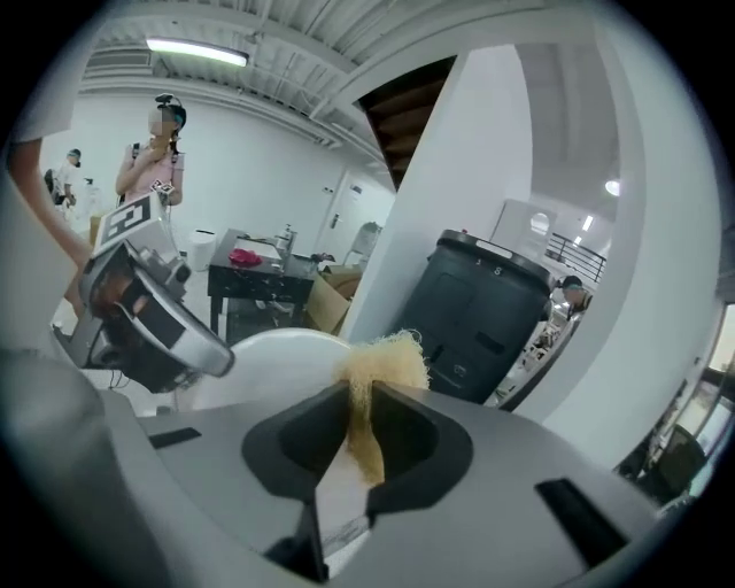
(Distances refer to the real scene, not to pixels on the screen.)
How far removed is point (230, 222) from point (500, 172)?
3511 mm

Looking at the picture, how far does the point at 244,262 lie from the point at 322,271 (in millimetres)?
640

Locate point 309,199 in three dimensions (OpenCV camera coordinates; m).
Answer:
(-0.954, -1.729, 2.827)

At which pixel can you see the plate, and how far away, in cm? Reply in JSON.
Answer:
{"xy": [271, 360], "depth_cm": 11.4}

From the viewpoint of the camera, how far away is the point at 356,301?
929 mm

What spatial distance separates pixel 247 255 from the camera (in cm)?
74.6

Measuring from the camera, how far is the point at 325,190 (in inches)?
113.76

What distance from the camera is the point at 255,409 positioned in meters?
0.06

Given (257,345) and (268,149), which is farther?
(268,149)

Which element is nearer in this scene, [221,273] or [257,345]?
[257,345]

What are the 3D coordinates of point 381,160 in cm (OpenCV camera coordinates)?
(33.8, -234.2, 255.8)

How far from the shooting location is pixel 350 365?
4.56 inches

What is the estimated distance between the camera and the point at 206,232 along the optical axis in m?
1.98

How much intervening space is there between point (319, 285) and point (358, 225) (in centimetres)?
286.0

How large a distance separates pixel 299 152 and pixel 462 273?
10.527ft

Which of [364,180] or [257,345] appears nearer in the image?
[257,345]

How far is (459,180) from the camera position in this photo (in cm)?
83.9

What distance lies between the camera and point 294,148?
7.384 feet
